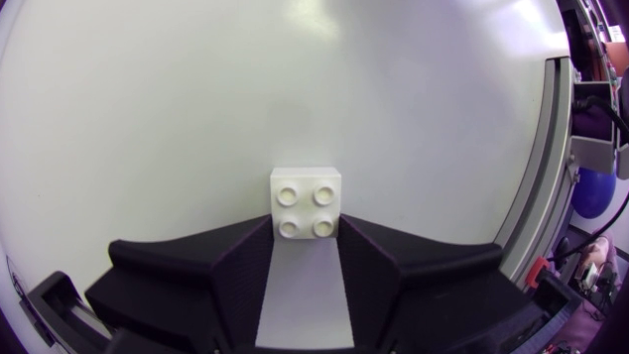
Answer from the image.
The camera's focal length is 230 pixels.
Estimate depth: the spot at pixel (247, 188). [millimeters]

around 117 mm

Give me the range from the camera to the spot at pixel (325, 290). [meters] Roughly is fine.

around 0.14 m

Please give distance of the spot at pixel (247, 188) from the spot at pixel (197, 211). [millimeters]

around 34 mm

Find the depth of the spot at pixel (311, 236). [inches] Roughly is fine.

around 4 in

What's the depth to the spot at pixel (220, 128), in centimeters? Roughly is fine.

around 11 cm

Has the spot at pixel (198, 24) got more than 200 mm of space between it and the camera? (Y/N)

N

